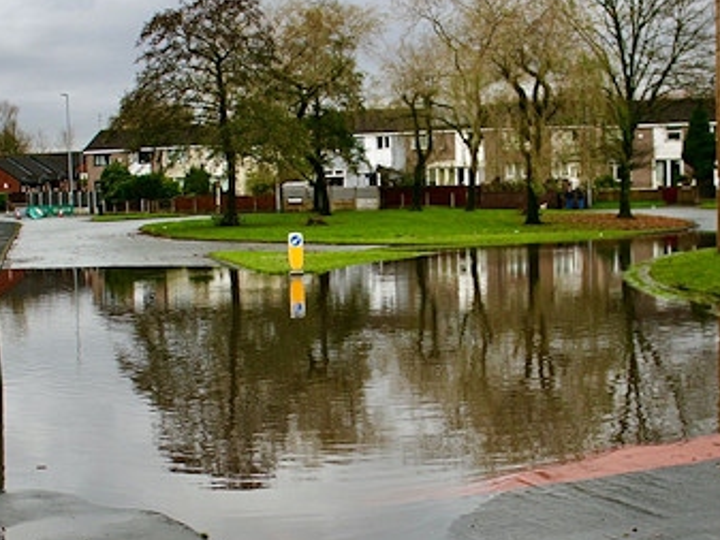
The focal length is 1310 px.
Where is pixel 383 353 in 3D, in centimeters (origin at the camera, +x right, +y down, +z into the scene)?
(32, 113, 1775)

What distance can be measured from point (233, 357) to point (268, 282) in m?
14.9

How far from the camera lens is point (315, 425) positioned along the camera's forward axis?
40.4ft

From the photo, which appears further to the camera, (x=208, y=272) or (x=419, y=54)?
(x=419, y=54)

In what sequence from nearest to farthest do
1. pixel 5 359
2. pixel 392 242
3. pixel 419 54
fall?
pixel 5 359 < pixel 392 242 < pixel 419 54

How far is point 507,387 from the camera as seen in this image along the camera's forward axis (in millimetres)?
14405

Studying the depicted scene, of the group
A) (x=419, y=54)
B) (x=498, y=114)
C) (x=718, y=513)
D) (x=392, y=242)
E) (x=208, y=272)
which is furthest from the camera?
(x=419, y=54)

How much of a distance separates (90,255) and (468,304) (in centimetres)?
2763

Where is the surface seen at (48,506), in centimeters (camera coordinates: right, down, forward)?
(-216, 164, 896)

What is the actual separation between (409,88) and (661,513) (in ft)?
220

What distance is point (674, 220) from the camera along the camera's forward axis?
2433 inches

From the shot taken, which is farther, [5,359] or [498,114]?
[498,114]

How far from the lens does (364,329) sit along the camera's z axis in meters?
20.8

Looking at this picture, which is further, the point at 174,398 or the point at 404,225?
the point at 404,225

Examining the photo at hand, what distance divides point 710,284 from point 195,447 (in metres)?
17.7

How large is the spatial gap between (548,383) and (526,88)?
5144 centimetres

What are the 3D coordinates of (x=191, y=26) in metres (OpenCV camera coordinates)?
(-8.49, -12.23, 66.07)

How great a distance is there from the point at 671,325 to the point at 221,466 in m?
11.8

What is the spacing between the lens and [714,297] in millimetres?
25281

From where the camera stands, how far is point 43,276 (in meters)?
38.7

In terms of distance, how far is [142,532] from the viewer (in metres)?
8.15

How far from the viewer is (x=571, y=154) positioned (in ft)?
198

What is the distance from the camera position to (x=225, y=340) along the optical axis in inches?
788
